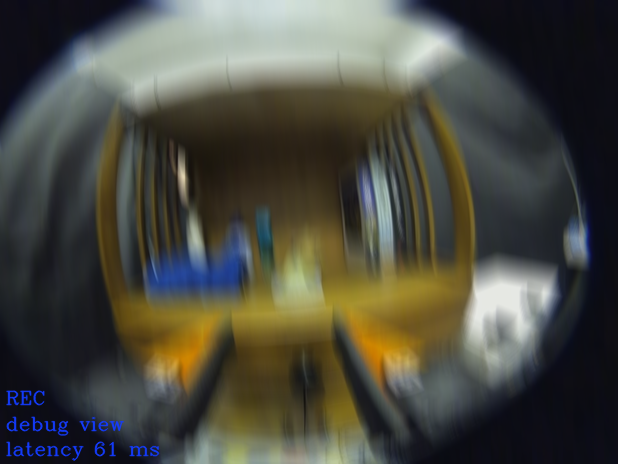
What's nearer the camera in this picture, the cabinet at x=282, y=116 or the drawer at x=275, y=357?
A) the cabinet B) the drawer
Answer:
B
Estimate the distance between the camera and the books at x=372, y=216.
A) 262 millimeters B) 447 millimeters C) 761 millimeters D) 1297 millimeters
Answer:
B
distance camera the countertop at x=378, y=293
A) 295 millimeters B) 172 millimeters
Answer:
A
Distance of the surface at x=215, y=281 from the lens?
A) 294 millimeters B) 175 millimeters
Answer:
A
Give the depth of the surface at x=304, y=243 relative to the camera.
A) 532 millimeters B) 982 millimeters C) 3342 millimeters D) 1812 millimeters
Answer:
A
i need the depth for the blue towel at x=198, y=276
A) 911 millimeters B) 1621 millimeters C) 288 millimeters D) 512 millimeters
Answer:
C
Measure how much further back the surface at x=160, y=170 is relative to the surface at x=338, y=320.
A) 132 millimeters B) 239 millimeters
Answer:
B
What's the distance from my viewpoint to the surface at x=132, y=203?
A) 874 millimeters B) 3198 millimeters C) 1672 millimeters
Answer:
A
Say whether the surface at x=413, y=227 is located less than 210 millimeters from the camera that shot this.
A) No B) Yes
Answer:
A
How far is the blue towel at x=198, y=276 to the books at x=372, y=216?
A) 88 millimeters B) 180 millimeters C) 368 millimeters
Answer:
C
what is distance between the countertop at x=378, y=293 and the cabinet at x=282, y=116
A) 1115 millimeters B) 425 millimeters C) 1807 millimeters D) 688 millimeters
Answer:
B
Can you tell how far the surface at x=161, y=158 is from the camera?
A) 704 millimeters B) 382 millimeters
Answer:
B
